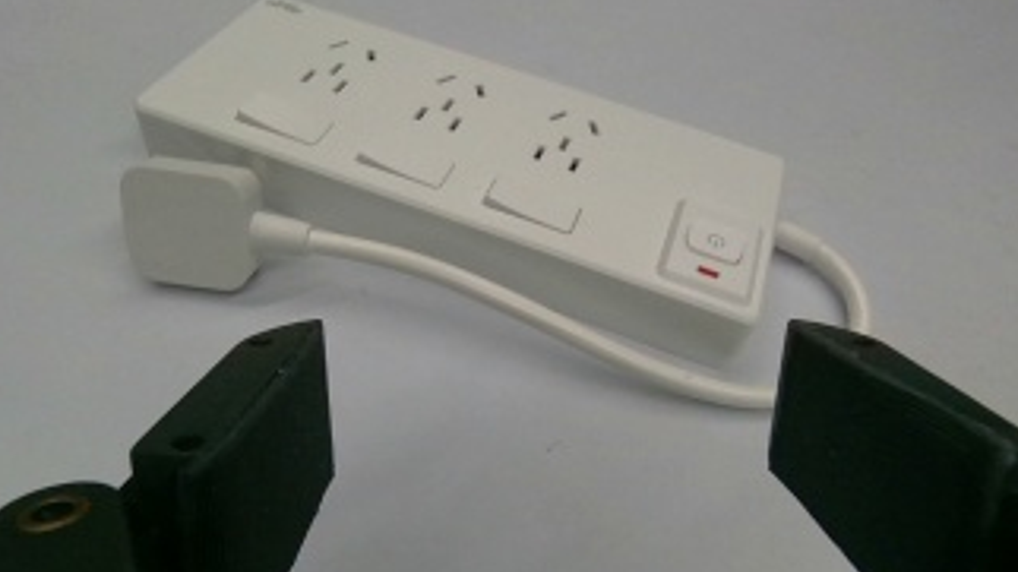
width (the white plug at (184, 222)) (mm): 36
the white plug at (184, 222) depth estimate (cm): 19.7
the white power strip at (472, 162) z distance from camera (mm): 226
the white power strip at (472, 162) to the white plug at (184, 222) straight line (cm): 9.0
